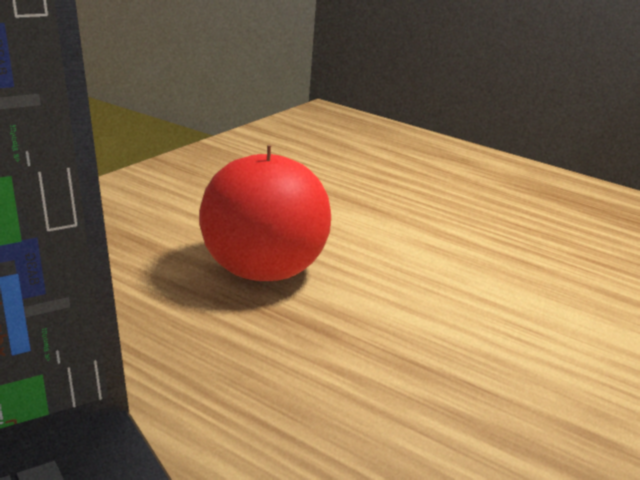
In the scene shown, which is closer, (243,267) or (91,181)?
(91,181)

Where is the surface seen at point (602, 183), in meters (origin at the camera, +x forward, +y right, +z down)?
(0.734, 0.251, -0.050)

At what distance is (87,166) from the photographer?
0.362 meters

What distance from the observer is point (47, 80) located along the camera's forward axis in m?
0.346

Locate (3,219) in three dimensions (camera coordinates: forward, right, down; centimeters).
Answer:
(34.7, -13.3, -0.9)

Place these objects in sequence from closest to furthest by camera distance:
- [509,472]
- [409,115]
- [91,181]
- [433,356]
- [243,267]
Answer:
[91,181], [509,472], [433,356], [243,267], [409,115]

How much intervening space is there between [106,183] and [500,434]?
14.91 inches

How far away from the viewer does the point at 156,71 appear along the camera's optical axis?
309.8 centimetres

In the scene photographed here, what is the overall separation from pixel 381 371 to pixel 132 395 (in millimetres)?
134

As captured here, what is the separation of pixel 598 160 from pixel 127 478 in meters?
0.535

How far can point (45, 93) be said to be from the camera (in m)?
0.347

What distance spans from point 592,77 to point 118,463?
0.536 meters

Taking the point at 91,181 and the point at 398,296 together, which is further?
the point at 398,296

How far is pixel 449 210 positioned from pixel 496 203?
46mm

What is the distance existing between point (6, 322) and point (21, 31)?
12.2 cm

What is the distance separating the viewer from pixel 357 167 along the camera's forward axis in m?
0.724

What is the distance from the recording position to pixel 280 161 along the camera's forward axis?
513mm

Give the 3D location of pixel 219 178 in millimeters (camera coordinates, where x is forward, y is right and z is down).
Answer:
(509, -62, -38)

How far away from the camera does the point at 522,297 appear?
0.542m

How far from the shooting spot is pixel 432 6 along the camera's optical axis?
78.0 cm

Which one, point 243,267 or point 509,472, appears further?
point 243,267

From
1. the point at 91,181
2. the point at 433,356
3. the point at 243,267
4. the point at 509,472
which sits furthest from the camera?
the point at 243,267

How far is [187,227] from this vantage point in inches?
23.42
